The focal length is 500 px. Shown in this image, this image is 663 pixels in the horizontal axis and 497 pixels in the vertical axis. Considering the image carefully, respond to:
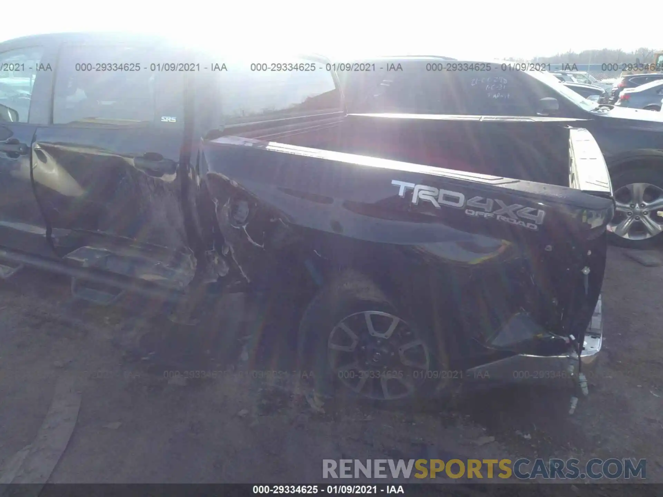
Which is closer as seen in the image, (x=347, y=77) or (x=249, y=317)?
(x=249, y=317)

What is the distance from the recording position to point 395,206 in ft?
7.50

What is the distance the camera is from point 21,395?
9.58 ft

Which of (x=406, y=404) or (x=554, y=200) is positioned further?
(x=406, y=404)

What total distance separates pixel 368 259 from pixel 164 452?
4.59ft

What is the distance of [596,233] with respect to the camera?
203cm

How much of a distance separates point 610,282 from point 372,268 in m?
2.96

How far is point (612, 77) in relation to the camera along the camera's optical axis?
37562 mm

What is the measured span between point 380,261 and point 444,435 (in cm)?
101

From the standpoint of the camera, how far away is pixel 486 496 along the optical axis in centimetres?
226

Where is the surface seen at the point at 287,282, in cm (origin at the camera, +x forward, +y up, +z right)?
(270, -18, -24)

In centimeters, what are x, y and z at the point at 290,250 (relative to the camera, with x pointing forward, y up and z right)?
(258, -1, -21)

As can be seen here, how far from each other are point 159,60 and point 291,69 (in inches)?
40.7

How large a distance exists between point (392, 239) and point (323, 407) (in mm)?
1114

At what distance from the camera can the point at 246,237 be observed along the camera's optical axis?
2.67 metres

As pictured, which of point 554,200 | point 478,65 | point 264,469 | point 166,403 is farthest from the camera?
point 478,65

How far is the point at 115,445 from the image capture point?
2.55m

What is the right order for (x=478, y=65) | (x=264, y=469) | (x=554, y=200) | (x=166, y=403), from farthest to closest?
(x=478, y=65)
(x=166, y=403)
(x=264, y=469)
(x=554, y=200)

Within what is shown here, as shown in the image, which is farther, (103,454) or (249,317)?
(249,317)

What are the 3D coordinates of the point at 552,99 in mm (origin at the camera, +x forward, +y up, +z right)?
(5008, 1475, 2191)

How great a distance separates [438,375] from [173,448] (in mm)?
1380

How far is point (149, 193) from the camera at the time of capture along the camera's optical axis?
2936 mm

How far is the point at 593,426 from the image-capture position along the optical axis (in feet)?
8.75
